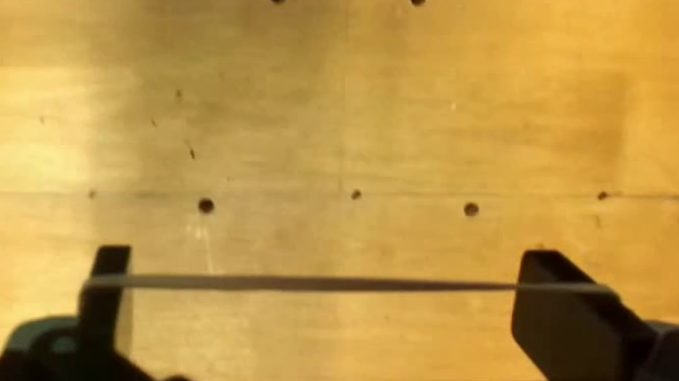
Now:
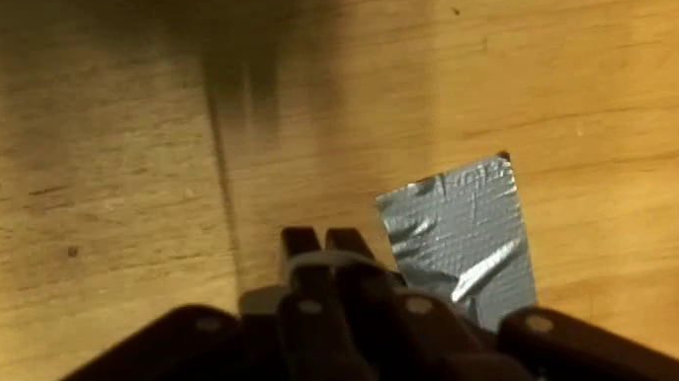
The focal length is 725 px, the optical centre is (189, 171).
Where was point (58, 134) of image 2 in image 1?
[172, 344]
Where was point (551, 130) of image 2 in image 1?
out of view
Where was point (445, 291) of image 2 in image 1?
out of view
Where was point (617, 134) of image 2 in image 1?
out of view
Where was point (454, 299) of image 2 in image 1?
out of view
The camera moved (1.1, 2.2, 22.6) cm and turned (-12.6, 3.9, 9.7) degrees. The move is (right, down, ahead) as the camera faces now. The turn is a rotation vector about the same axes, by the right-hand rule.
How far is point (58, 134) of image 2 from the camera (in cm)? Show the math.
Match in image 1: (172, 344)
Lens distortion: small
Corrected for the turn = (172, 344) rotated by (12.6, -3.9, -9.7) degrees = (139, 187)
Parallax in x = 139 − 58 = 81 px
Pixels from centre = 139 − 189 = -50 px
Depth = (focal length × move right − pixels from centre × move ahead) / parallax = (725 × 1.1 − (-50) × 22.6) / 81 = (797.5 − (-1130)) / 81 = 1927.5 / 81 = 23.8 cm
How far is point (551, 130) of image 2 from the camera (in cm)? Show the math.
Match in image 1: out of view, so can't triangulate
Depth by eye ≈ 24.8 cm
